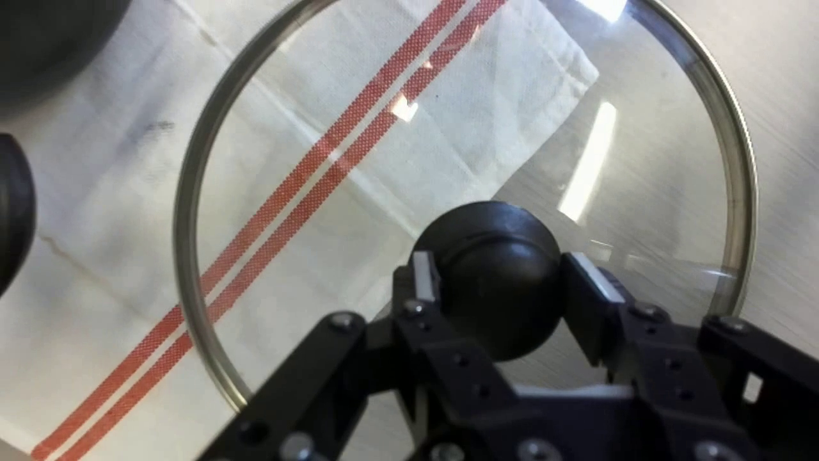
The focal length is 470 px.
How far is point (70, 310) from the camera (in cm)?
27.8
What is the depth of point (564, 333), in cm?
29.4
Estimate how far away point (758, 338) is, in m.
0.113
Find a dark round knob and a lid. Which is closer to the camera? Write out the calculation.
Dark round knob: pixel (493, 247), depth ≈ 15.3 cm
Lid: pixel (399, 109), depth ≈ 25.8 cm
Depths: 15.3 < 25.8
Closer to the camera: dark round knob
